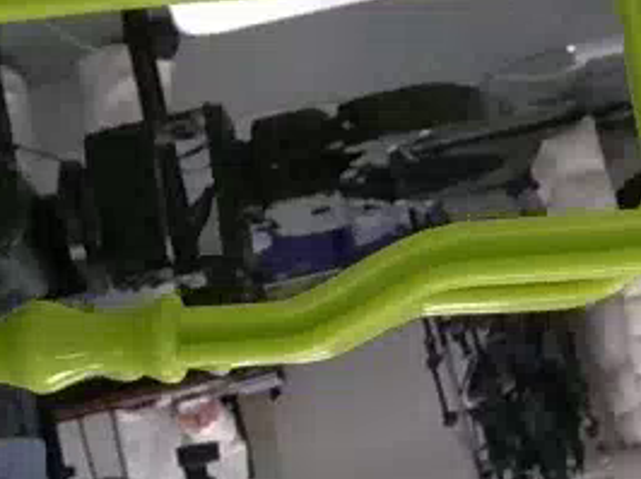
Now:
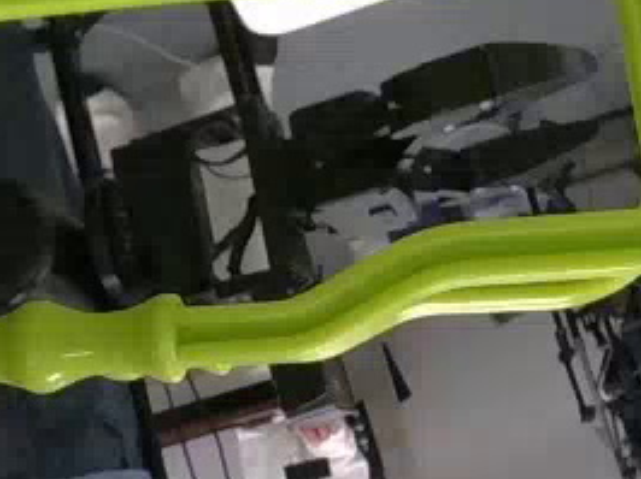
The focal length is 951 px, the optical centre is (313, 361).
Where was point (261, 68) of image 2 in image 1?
[162, 62]
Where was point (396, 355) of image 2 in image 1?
hidden
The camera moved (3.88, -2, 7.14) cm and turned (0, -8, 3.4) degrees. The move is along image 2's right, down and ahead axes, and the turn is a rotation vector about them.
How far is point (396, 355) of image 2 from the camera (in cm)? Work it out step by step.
Match in image 1: hidden, so can't triangulate
Estimated depth ~ 492.8 cm
